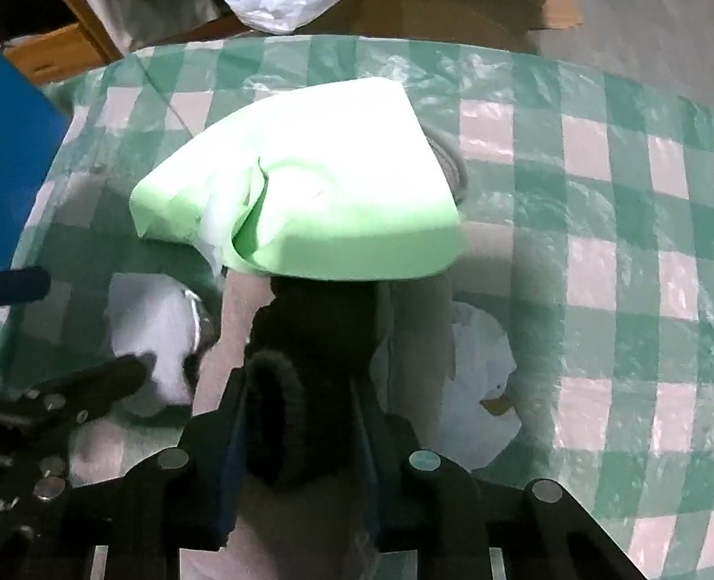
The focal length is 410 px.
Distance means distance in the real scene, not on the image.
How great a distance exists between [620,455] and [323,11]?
441 mm

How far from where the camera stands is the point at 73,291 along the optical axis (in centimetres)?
19.2

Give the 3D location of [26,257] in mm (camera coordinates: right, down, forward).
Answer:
(-213, -20, 203)

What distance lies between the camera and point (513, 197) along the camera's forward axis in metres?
0.197

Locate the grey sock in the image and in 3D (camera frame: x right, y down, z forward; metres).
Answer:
(150, 329), at (-0.084, 0.017, 0.153)

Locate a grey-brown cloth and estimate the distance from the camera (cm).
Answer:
(291, 569), 10.3 cm

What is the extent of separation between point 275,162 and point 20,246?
0.691ft

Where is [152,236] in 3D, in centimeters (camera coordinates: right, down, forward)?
(-10.8, -2.9, 19.9)

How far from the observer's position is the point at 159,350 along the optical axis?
5.99 inches

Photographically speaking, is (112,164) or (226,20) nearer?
(112,164)

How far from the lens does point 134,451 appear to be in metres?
0.173

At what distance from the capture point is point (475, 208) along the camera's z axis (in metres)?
0.198

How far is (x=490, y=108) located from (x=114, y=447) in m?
0.268

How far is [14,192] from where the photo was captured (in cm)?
20.4

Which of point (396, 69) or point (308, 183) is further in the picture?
point (396, 69)

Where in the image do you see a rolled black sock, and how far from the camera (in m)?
(297, 375), 0.117 m

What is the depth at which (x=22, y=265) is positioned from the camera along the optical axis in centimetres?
20.3

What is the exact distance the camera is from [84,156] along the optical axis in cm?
21.1

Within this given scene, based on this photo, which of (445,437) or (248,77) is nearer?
(445,437)

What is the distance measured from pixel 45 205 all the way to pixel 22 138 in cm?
5.5
